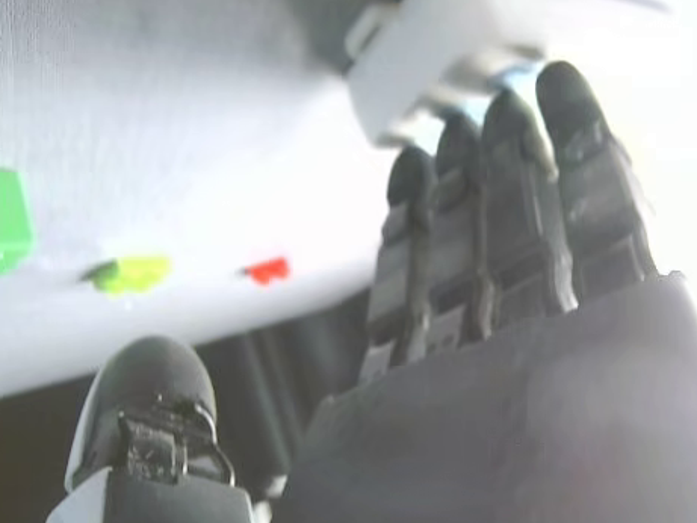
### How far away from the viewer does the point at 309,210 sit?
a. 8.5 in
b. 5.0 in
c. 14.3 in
c

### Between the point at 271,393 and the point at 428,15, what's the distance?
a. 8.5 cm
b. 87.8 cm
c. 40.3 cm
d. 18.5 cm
b

